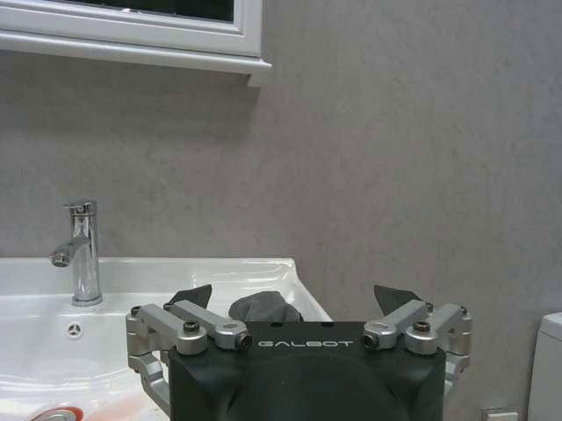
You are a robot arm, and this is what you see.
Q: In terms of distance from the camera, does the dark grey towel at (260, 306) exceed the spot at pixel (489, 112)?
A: no
